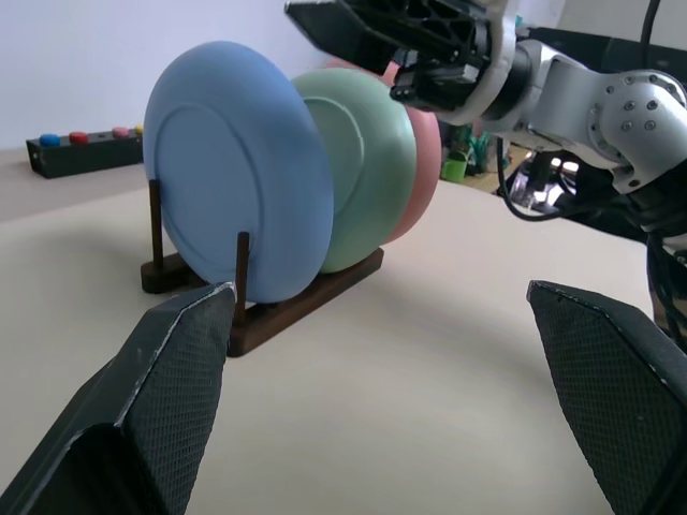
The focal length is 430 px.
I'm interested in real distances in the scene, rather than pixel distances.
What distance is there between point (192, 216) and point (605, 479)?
28.0 centimetres

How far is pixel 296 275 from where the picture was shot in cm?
26.8

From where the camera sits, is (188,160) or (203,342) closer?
(203,342)

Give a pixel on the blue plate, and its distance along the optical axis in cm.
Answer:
(237, 172), 25.2 cm

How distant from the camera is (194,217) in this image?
0.295m

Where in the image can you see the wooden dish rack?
(301, 300)

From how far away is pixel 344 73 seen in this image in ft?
1.092

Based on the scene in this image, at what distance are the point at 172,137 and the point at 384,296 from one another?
22.4cm

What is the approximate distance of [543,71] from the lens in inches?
9.83

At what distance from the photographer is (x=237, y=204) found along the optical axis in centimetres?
26.2

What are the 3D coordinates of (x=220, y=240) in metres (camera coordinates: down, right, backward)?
(-0.013, -0.084, -0.286)

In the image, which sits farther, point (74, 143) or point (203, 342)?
point (74, 143)

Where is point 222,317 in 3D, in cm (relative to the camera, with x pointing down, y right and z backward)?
(1.3, -2.7, -9.4)

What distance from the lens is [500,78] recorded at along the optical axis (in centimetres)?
23.4

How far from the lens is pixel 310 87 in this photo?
13.07 inches

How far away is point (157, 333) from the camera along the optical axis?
7.0 centimetres

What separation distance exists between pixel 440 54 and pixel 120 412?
0.756ft

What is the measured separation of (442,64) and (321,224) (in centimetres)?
11.3

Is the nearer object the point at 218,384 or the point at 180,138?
the point at 218,384
